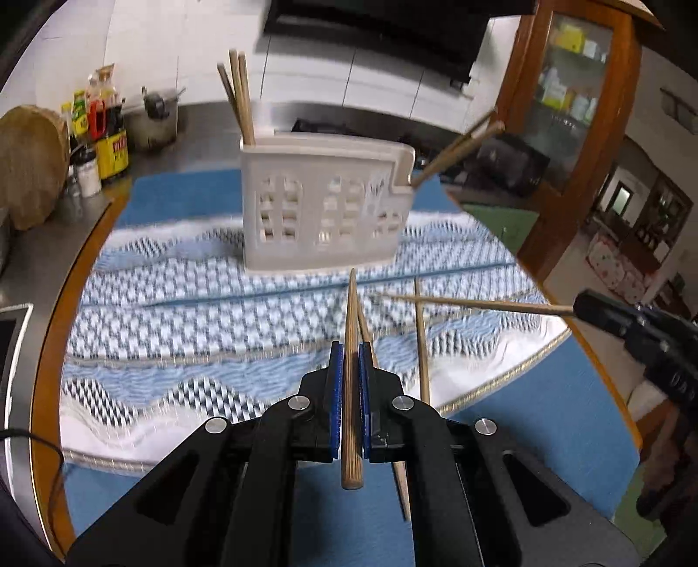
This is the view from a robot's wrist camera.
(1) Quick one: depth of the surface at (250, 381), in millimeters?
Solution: around 202 millimeters
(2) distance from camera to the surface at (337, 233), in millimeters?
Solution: around 280 millimeters
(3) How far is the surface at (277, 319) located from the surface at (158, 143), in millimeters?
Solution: around 754 millimeters
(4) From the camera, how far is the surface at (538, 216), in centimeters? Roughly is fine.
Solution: around 101 centimeters
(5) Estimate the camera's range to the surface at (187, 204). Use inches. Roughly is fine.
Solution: around 14 inches
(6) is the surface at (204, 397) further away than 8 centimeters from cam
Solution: yes
